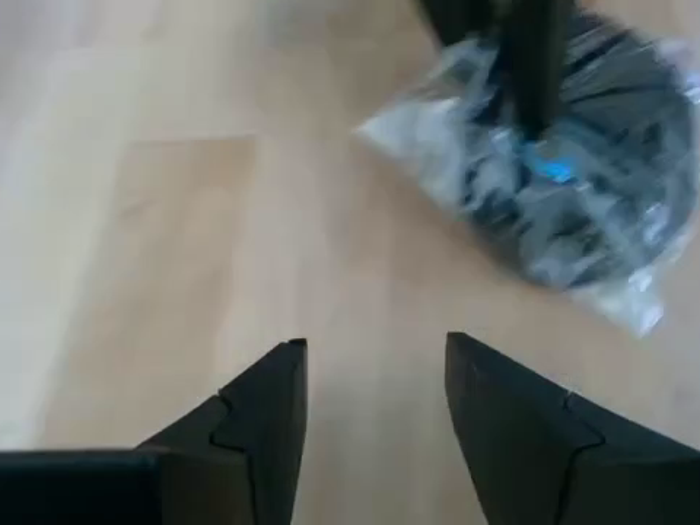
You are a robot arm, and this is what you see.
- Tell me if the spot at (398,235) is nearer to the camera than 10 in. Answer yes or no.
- yes
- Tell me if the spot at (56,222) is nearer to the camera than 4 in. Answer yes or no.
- no
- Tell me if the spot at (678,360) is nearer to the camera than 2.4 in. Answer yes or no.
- no
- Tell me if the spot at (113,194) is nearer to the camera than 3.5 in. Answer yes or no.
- no
